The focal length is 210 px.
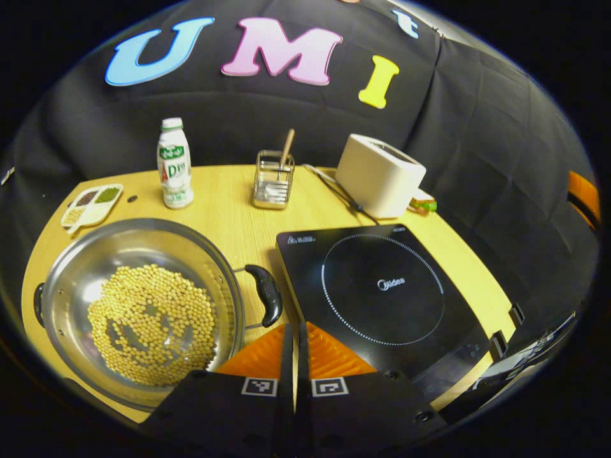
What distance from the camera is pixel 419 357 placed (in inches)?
6.63

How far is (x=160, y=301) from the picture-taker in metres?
0.194

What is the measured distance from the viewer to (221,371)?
70mm

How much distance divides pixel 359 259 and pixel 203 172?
1.592 feet

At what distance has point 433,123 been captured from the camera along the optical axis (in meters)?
0.682

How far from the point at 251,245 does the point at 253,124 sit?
1.522 feet

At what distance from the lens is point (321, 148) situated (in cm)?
70.7

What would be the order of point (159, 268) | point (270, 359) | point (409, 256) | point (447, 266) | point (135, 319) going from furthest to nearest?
point (447, 266) → point (409, 256) → point (159, 268) → point (135, 319) → point (270, 359)

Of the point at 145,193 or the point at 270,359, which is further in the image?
the point at 145,193

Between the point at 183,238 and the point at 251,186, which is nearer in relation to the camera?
the point at 183,238

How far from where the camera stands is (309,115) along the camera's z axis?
59.6 centimetres

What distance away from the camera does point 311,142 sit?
674mm

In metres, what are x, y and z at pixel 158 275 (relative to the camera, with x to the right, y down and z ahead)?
(-0.202, 0.072, 0.220)

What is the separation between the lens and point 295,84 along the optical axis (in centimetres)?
49.8

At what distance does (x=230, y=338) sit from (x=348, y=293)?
148mm

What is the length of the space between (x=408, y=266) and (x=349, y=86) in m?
0.704

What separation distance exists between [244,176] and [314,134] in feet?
1.068

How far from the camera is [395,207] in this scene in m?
0.426

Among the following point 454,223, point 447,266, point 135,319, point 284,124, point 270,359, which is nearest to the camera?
point 270,359

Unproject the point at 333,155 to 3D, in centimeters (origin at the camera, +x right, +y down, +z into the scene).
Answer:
(11.4, -32.8, 74.9)

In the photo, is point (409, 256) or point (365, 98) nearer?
point (409, 256)

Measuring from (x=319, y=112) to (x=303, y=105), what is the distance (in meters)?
0.069

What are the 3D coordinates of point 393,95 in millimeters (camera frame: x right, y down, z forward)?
(381, -640, 625)
